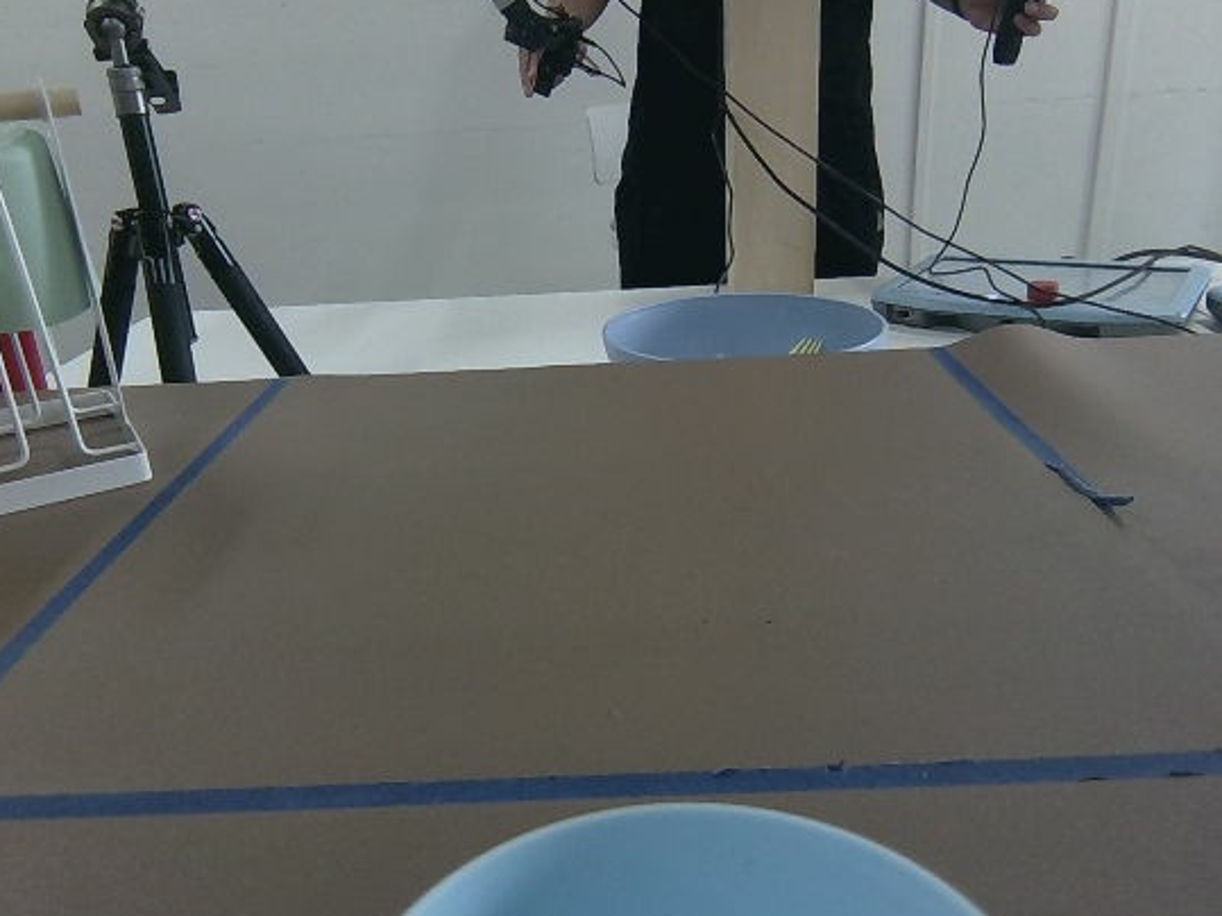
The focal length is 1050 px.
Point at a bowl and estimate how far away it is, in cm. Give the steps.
Location: (726, 325)
Opposite edges: (603, 332), (879, 317)
Size in pixels = sqrt((879 - 603)^2 + (332 - 317)^2) = 276 px
Physical size: about 19.6 cm
Depth = focal length * physical size / size in pixels = 1050 * 19.6 / 276 = 74.6 cm
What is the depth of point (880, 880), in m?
0.142
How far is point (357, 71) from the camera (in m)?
2.337
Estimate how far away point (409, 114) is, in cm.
237.6
